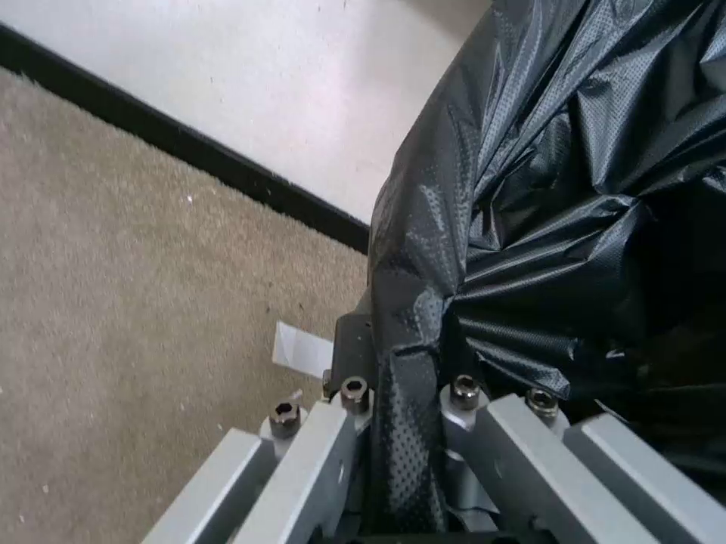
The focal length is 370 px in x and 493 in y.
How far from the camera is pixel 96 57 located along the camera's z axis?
47.7 cm

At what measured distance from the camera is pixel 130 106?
1.680ft

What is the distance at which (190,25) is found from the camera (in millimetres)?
448

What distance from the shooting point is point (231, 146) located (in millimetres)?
553

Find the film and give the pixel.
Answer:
[567,188]

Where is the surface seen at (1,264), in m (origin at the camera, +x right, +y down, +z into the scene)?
(-0.397, -0.010, 0.398)

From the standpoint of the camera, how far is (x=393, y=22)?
43.6 centimetres

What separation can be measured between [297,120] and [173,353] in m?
0.29

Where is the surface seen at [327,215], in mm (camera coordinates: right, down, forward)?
(-60, -78, 625)

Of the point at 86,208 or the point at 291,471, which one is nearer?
the point at 291,471

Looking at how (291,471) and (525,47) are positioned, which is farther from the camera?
(525,47)

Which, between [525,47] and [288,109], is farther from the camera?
[288,109]

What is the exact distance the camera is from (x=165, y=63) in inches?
18.87

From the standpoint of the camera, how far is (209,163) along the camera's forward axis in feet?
1.85

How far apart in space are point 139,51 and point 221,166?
5.97 inches

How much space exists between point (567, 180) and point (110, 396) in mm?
464

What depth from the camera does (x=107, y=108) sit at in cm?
51.4

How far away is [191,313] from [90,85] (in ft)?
0.90
